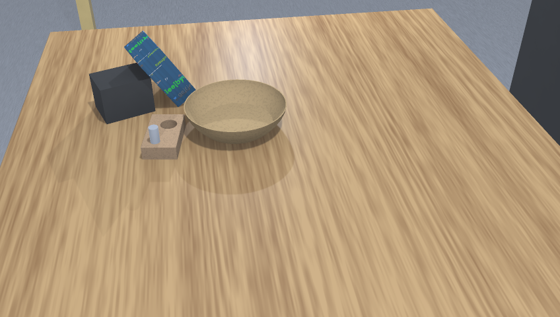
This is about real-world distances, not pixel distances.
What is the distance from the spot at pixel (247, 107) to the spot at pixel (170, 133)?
Roughly 4.2 inches.
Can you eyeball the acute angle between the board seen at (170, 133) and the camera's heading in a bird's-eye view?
Roughly 1 deg.
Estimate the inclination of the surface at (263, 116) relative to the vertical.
Roughly 90 deg.
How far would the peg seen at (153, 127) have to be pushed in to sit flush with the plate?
Roughly 0.7 inches.
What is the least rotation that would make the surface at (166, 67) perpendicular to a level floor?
Roughly 0 deg.
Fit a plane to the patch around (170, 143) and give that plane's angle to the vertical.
Roughly 89 deg.
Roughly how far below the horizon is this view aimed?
Roughly 36 deg.
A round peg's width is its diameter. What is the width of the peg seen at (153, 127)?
Roughly 0.4 inches.
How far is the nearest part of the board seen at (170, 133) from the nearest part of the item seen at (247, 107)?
Roughly 0.2 inches.
